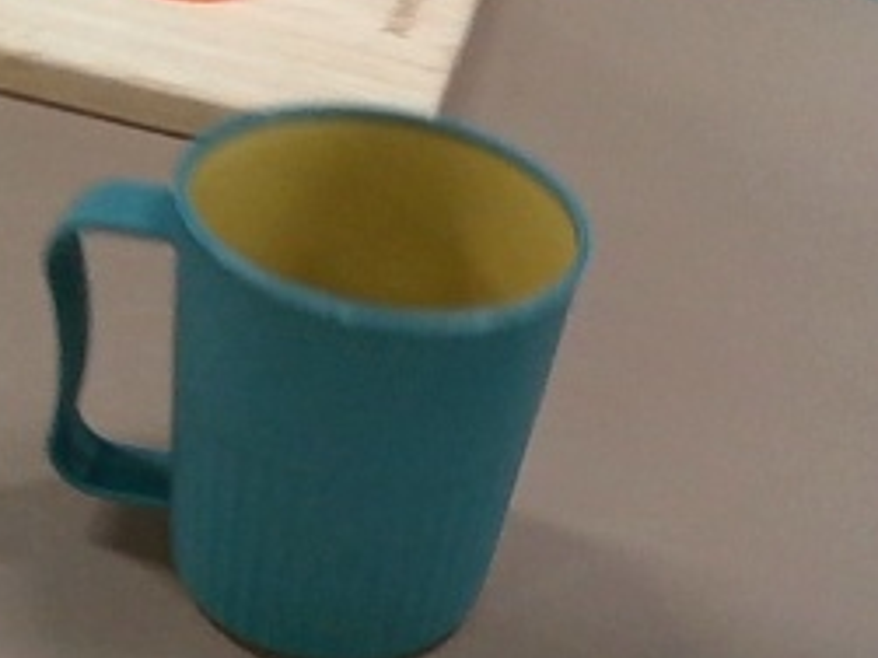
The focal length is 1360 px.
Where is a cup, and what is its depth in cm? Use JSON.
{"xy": [362, 439], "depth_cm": 25.7}
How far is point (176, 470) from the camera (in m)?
0.29
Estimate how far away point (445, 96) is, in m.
0.53
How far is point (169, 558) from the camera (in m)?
0.32
